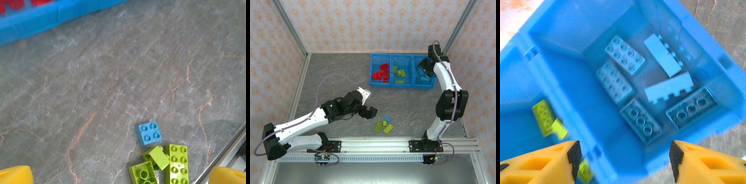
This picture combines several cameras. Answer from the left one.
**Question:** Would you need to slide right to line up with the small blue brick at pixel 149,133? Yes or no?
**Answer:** Yes.

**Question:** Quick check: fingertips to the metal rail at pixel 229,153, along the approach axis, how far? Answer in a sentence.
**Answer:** Depth-wise, along the approach, the metal rail at pixel 229,153 lies in front of the fingers by 193 mm.

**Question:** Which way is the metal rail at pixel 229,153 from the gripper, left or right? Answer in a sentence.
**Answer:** With respect to the fingers, the metal rail at pixel 229,153 is located on the right.

